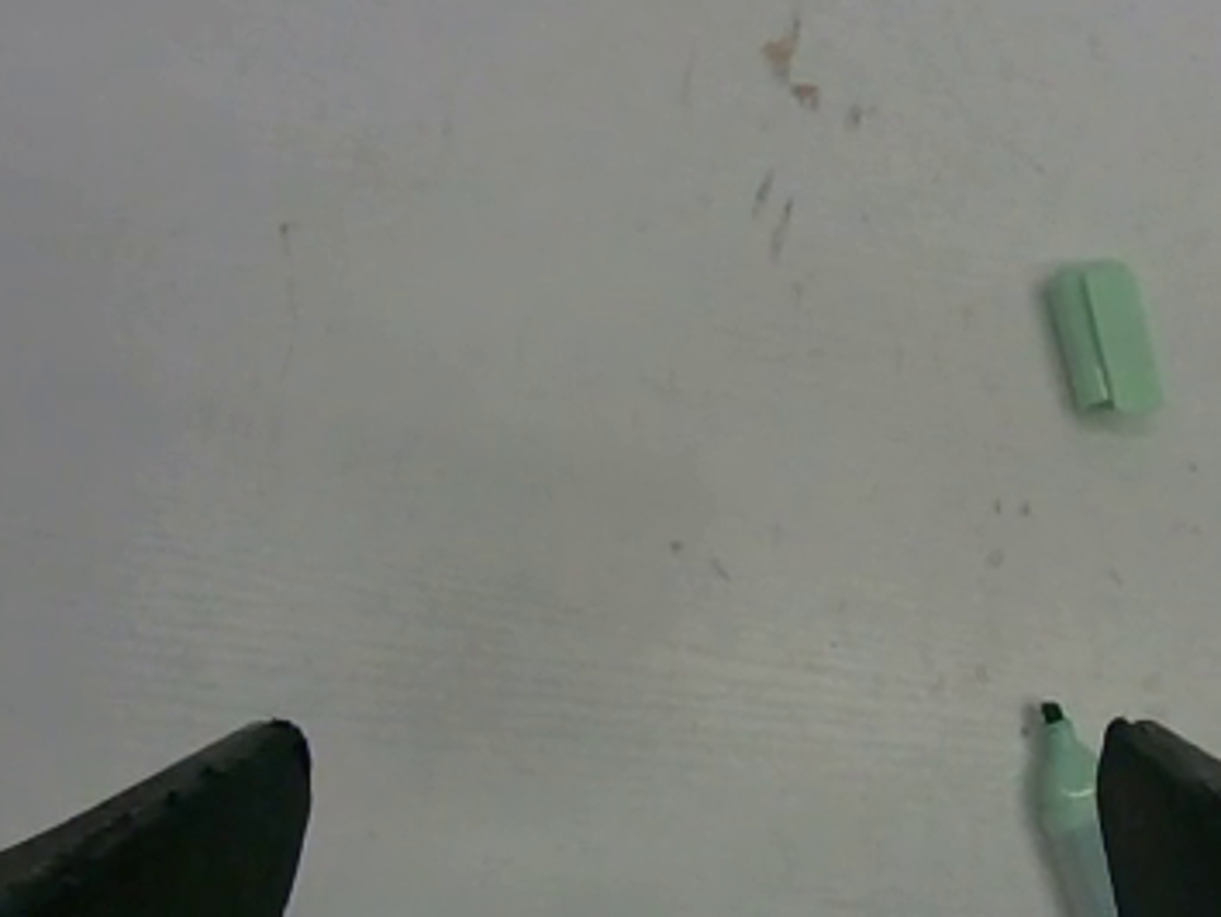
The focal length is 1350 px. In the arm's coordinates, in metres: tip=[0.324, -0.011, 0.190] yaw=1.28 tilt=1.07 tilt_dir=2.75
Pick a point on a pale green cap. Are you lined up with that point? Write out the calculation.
Pale green cap: pixel (1102, 339)
Spot straight below the gripper: (599, 782)
Error right in the image ≈ 0.129 m
Error up in the image ≈ 0.118 m
Image right, in the arm's axes = (cos(yaw), sin(yaw)) = (cos(1.28), sin(1.28)) = (0.287, 0.958)
Image up, in the arm's axes = (-sin(yaw), cos(yaw)) = (-0.958, 0.287)
Move = error right · image right + error up · image up = 0.129 · (0.287, 0.958) + 0.118 · (-0.958, 0.287) = (-0.076, 0.157) m
Goal = tip + move = (0.324, -0.011) + (-0.076, 0.157) = (0.248, 0.146) m
Distance to move = √((-0.076)² + 0.157²) = 0.174 m
Lined up (within 0.02 m)? 0.174 ≥ 0.02, so no
